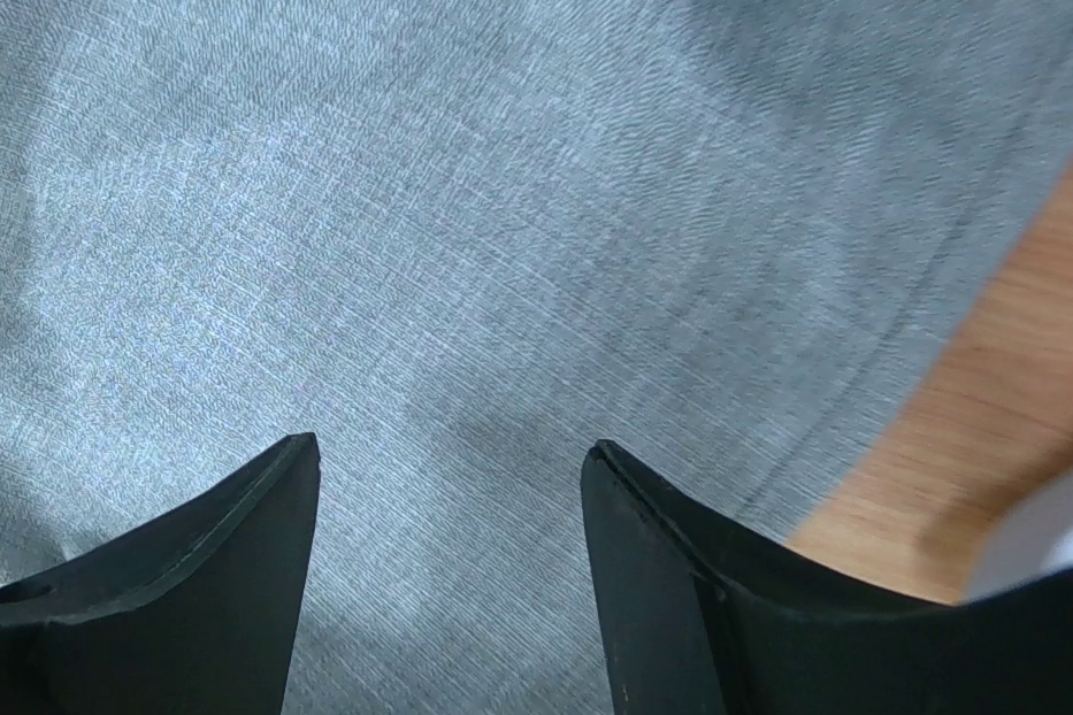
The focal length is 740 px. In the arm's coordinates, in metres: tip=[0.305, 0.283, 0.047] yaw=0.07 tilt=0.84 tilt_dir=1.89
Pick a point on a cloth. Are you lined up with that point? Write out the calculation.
Cloth: pixel (466, 215)
Spot straight below the gripper: (481, 435)
Gap right in the image ≈ -0.002 m
Gap up in the image ≈ 0.051 m
Image right, in the arm's axes = (cos(yaw), sin(yaw)) = (cos(0.07), sin(0.07)) = (0.998, 0.070)
Image up, in the arm's axes = (-sin(yaw), cos(yaw)) = (-0.070, 0.998)
Move = gap right × image right + gap up × image up = -0.002 × (0.998, 0.070) + 0.051 × (-0.070, 0.998) = (-0.006, 0.051) m
Target = tip + move = (0.305, 0.283) + (-0.006, 0.051) = (0.299, 0.334) m
Distance to move = √((-0.006)² + 0.051²) = 0.051 m
Lined up (within 0.02 m)? 0.051 ≥ 0.02, so no
